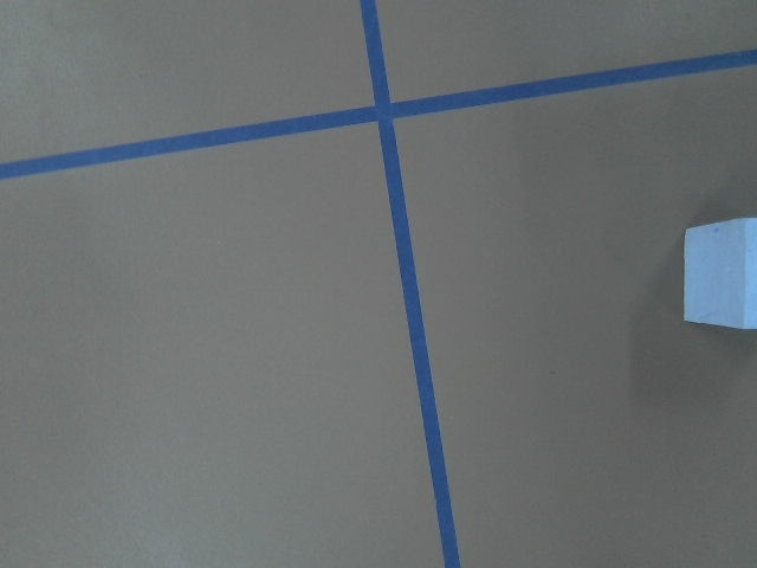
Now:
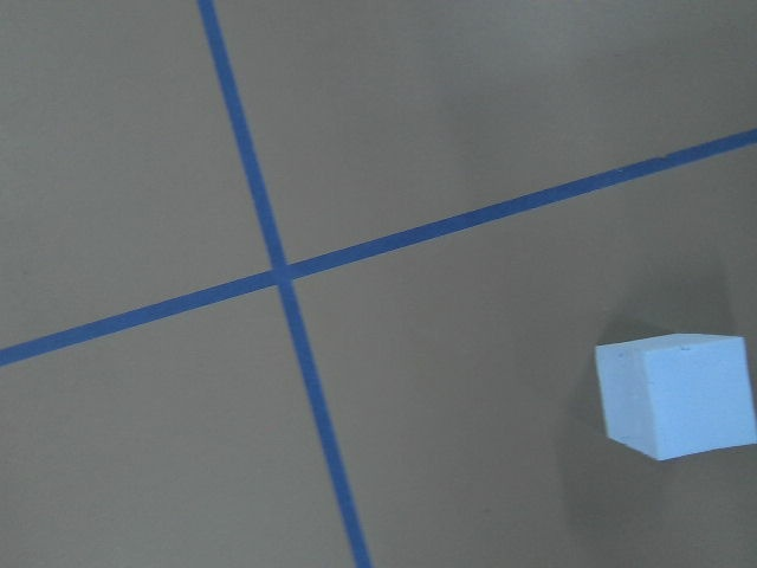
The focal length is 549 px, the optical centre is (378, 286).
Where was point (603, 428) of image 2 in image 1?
[682, 312]
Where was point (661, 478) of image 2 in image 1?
[727, 370]
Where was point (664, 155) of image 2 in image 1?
out of view
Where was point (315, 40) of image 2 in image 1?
out of view
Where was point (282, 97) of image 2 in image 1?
out of view
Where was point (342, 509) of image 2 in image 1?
[410, 346]
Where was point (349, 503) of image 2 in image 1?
[418, 342]
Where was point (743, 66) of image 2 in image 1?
out of view
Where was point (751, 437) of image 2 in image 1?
out of view
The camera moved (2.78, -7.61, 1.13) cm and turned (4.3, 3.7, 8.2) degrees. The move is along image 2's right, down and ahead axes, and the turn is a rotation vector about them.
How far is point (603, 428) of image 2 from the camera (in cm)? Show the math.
Match in image 1: (682, 312)
Lens distortion: small
Corrected for the turn = (682, 312) rotated by (-4.3, -3.7, -8.2) degrees = (642, 312)
Disparity in y = 312 − 428 = -116 px
Pixels from centre = 312 − 286 = 26 px
Depth = (focal length × move down − pixels from centre × move ahead) / disparity = (549 × (-7.61) − 26 × 1.13) / (-116) = (-4177.89 − 29.38) / (-116) = -4207.27 / (-116) = 36.3 cm
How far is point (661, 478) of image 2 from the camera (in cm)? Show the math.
Match in image 1: (727, 370)
Lens distortion: small
Corrected for the turn = (727, 370) rotated by (-4.3, -3.7, -8.2) degrees = (694, 361)
Disparity in y = 361 − 478 = -117 px
Pixels from centre = 361 − 286 = 75 px
Depth = (focal length × move down − pixels from centre × move ahead) / disparity = (549 × (-7.61) − 75 × 1.13) / (-117) = (-4177.89 − 84.75) / (-117) = -4262.64 / (-117) = 36.4 cm
